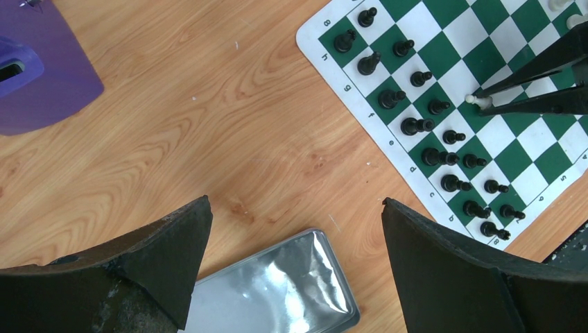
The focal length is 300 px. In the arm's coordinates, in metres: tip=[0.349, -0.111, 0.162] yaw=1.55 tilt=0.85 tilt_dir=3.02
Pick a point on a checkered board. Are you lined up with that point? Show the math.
Checkered board: at (478, 37)
Where the gripper would land if it went straight down: (278, 179)
Error right in the image ~ 0.212 m
Error up in the image ~ 0.152 m
Image right, in the arm's axes = (cos(yaw), sin(yaw)) = (cos(1.55), sin(1.55)) = (0.021, 1.000)
Image up, in the arm's axes = (-sin(yaw), cos(yaw)) = (-1.000, 0.021)
Move = error right * image right + error up * image up = 0.212 * (0.021, 1.000) + 0.152 * (-1.000, 0.021) = (-0.148, 0.215) m
New position = tip + move = (0.349, -0.111) + (-0.148, 0.215) = (0.201, 0.104) m
Distance to move = sqrt((-0.148)**2 + 0.215**2) = 0.261 m
Lined up (within 0.02 m)? 0.261 >= 0.02, so no
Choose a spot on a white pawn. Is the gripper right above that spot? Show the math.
White pawn: at (482, 102)
Where the gripper would land if it went straight down: (278, 179)
Error right in the image ~ 0.217 m
Error up in the image ~ 0.084 m
Image right, in the arm's axes = (cos(yaw), sin(yaw)) = (cos(1.55), sin(1.55)) = (0.021, 1.000)
Image up, in the arm's axes = (-sin(yaw), cos(yaw)) = (-1.000, 0.021)
Move = error right * image right + error up * image up = 0.217 * (0.021, 1.000) + 0.084 * (-1.000, 0.021) = (-0.079, 0.219) m
New position = tip + move = (0.349, -0.111) + (-0.079, 0.219) = (0.270, 0.108) m
Distance to move = sqrt((-0.079)**2 + 0.219**2) = 0.233 m
Lined up (within 0.02 m)? 0.233 >= 0.02, so no
